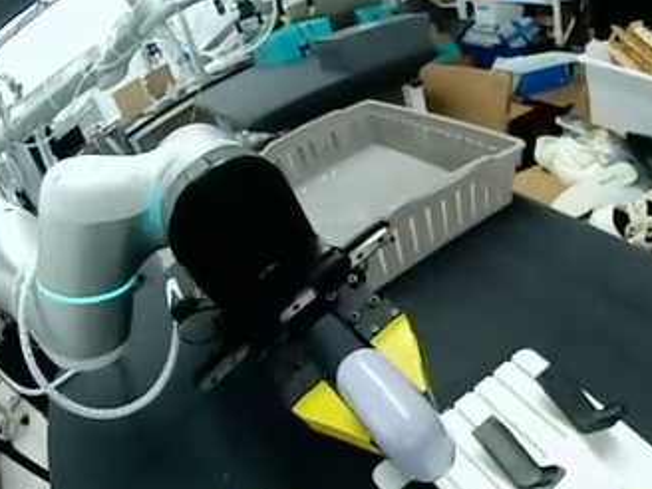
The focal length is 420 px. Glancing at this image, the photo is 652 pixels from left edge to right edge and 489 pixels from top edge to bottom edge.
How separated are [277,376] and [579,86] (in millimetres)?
2336

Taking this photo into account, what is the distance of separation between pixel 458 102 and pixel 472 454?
1528 millimetres

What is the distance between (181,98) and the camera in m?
2.75

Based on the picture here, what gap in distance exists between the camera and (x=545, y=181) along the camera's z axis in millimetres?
884

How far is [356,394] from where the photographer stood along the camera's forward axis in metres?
0.14

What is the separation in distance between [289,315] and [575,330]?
24.2 centimetres

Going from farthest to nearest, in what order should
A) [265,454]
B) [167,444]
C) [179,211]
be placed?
1. [167,444]
2. [265,454]
3. [179,211]

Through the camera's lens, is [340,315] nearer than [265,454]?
Yes

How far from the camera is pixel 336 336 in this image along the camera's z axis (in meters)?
0.18

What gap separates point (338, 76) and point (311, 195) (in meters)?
0.80

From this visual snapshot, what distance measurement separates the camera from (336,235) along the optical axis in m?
0.54

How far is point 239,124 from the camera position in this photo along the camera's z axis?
1271 millimetres

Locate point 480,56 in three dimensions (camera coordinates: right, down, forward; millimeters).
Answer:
(1123, -1635, 3115)

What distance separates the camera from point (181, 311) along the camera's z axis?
26.8cm

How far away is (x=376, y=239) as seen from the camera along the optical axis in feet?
0.77

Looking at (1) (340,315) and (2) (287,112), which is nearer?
(1) (340,315)

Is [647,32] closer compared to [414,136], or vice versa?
[414,136]

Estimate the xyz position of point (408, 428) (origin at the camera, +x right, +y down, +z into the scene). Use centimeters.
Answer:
(2.6, 6.1, 12.8)

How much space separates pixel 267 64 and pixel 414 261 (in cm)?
195.8

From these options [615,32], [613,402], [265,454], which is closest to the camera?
[613,402]

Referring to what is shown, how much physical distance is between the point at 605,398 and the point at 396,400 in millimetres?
217

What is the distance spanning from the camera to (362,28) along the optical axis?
126.2cm

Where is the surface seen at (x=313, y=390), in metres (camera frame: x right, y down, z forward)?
(-0.007, 0.061, 0.170)
